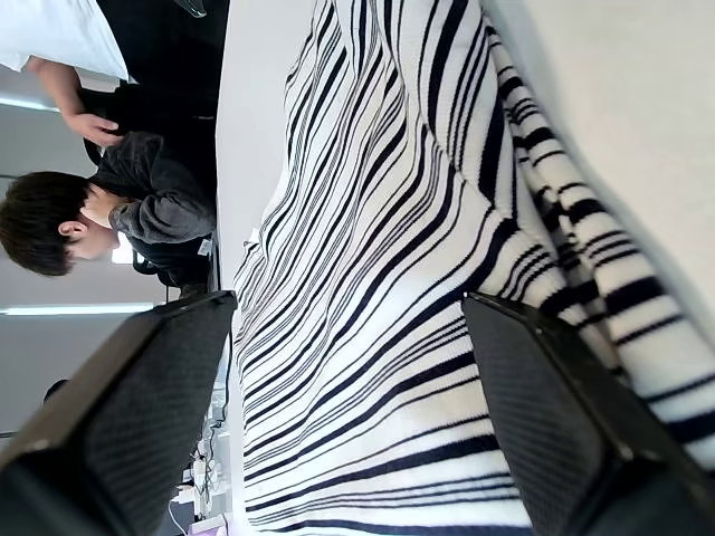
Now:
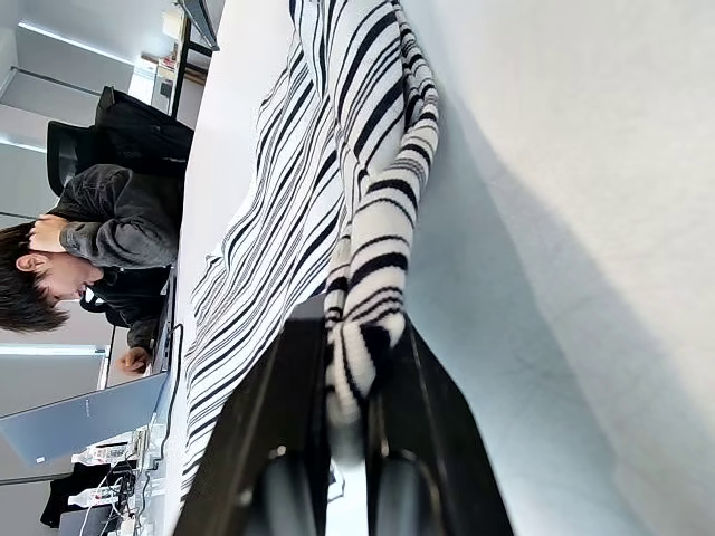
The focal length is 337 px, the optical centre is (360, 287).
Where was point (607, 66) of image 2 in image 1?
out of view
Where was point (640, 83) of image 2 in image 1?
out of view
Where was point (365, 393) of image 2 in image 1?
moved
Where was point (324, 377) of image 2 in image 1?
moved
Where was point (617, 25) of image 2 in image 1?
out of view
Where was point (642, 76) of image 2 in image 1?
out of view
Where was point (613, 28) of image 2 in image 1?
out of view
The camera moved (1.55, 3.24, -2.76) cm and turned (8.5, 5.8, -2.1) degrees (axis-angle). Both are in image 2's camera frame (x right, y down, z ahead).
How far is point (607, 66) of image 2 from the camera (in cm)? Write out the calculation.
Same point in image 1: out of view, so can't triangulate
Estimated depth ≈ 7.1 cm
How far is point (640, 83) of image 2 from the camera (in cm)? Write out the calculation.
Same point in image 1: out of view, so can't triangulate
Estimated depth ≈ 6.5 cm
